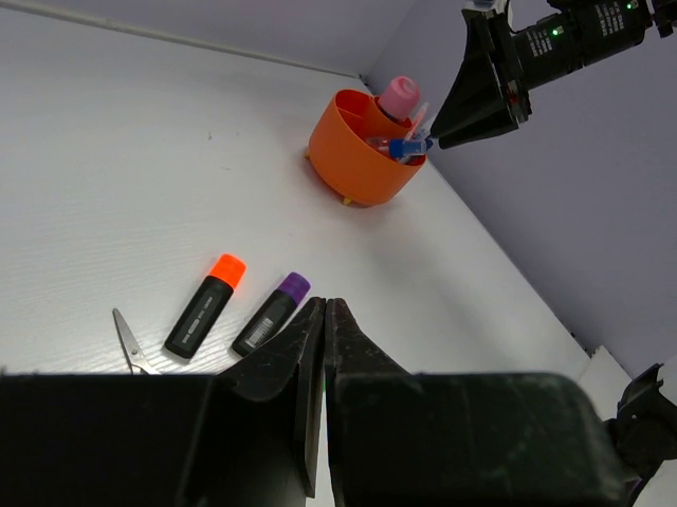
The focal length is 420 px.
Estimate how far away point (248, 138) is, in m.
0.53
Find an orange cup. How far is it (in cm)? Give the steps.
Position in the image: (358, 171)
Endpoints: (321, 116), (404, 184)
Size in pixels = sqrt((404 - 321)^2 + (184 - 116)^2) = 107 px
Real size: about 13.7 cm
Depth = focal length * real size / size in pixels = 420 * 13.7 / 107 = 53.8 cm
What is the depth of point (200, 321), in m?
0.33
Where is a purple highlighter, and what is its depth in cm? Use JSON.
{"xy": [288, 296], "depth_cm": 38.8}
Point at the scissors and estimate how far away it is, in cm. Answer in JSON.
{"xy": [134, 356], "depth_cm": 29.5}
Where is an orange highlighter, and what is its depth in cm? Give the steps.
Position in the image: (201, 314)
Endpoints: (193, 298), (219, 314)
Size in pixels = sqrt((219 - 193)^2 + (314 - 298)^2) = 31 px
Real size: about 2.5 cm
Depth = focal length * real size / size in pixels = 420 * 2.5 / 31 = 33.9 cm
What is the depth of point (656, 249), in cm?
64.9
